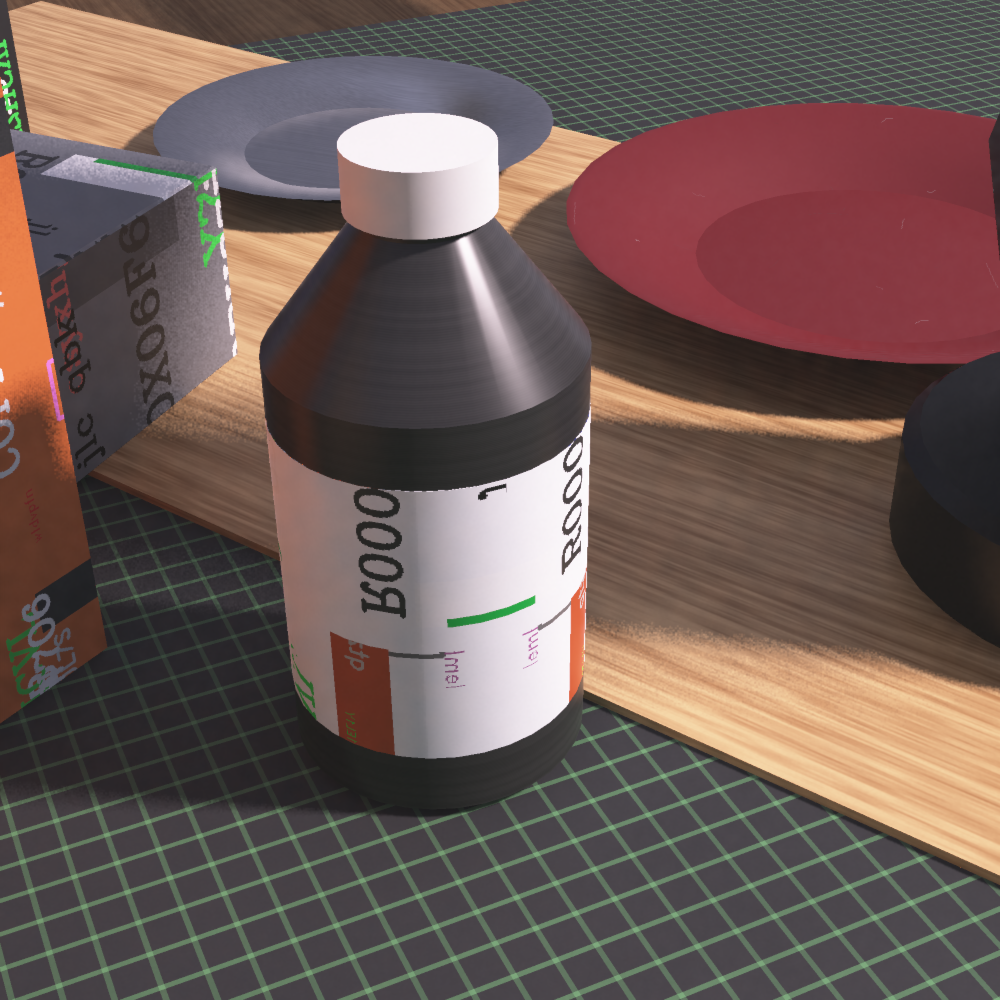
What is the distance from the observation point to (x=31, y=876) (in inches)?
13.26

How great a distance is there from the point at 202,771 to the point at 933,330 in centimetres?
28.6

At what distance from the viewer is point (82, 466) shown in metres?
0.457

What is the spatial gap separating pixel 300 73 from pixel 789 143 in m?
0.221

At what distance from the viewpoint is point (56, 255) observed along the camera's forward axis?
43.2 cm

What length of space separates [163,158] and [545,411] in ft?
0.764

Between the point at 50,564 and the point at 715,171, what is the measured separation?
0.337 metres

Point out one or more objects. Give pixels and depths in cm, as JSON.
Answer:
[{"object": "plate", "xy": [321, 100], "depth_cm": 69.8}]

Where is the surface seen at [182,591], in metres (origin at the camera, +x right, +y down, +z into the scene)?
(-0.083, 0.024, 0.419)

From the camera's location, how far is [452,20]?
82.1cm

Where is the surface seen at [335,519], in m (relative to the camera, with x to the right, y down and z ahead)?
(-0.032, 0.004, 0.311)

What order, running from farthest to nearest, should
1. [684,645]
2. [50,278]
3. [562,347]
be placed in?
1. [50,278]
2. [684,645]
3. [562,347]

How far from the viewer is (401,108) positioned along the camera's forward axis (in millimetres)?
695

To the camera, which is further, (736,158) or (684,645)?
(736,158)

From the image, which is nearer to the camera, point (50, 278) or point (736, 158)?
point (50, 278)

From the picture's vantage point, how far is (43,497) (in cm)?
36.4

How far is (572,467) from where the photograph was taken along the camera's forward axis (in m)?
0.320

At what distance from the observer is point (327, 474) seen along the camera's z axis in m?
0.307
